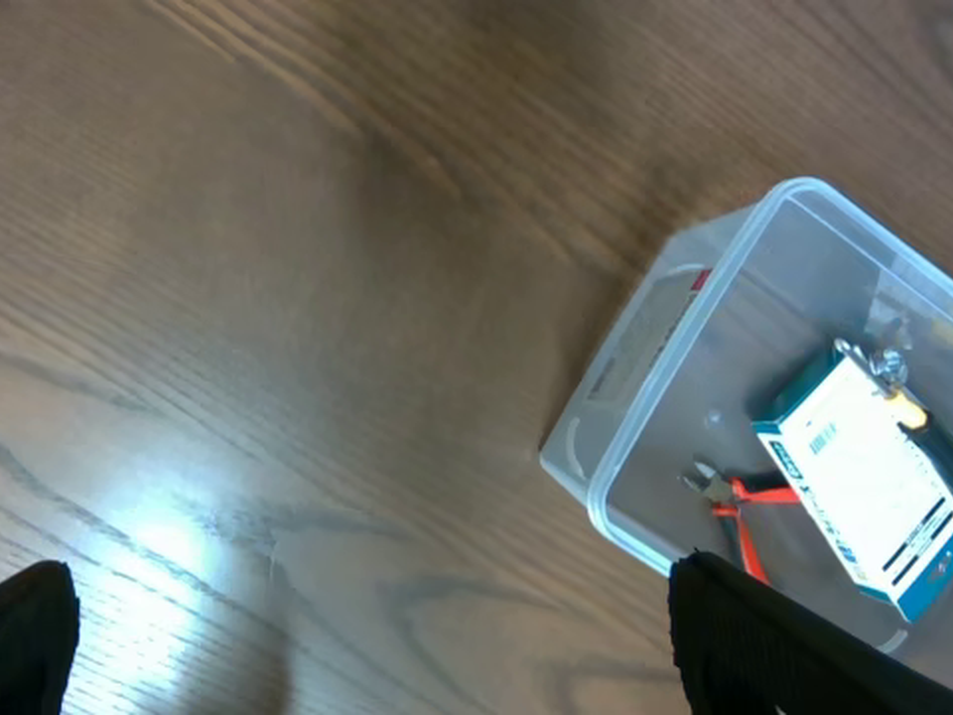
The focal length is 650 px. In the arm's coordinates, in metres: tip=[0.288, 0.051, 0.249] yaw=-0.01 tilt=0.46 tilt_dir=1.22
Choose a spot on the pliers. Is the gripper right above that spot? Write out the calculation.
Pliers: at (729, 493)
Where the gripper would land: (313, 405)
Error right in the picture ≈ 0.251 m
Error up in the picture ≈ -0.053 m
Picture right, in the arm's axes = (cos(yaw), sin(yaw)) = (cos(-0.01), sin(-0.01)) = (1.000, -0.010)
Picture up, in the arm's axes = (-sin(yaw), cos(yaw)) = (0.010, 1.000)
Move = error right × picture right + error up × picture up = 0.251 × (1.000, -0.010) + (-0.053) × (0.010, 1.000) = (0.250, -0.056) m
New position = tip + move = (0.288, 0.051) + (0.250, -0.056) = (0.538, -0.005) m
Length of the move = √(0.250² + (-0.056)²) = 0.256 m
Lined up (within 0.02 m)? 0.256 ≥ 0.02, so no
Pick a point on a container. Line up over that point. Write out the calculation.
Container: at (785, 277)
Where the gripper would land: (313, 405)
Error right in the picture ≈ 0.280 m
Error up in the picture ≈ 0.078 m
Picture right, in the arm's axes = (cos(yaw), sin(yaw)) = (cos(-0.01), sin(-0.01)) = (1.000, -0.010)
Picture up, in the arm's axes = (-sin(yaw), cos(yaw)) = (0.010, 1.000)
Move = error right × picture right + error up × picture up = 0.280 × (1.000, -0.010) + 0.078 × (0.010, 1.000) = (0.281, 0.075) m
New position = tip + move = (0.288, 0.051) + (0.281, 0.075) = (0.569, 0.126) m
Length of the move = √(0.281² + 0.075²) = 0.291 m
Lined up before moving (within 0.02 m)? 0.291 ≥ 0.02, so no
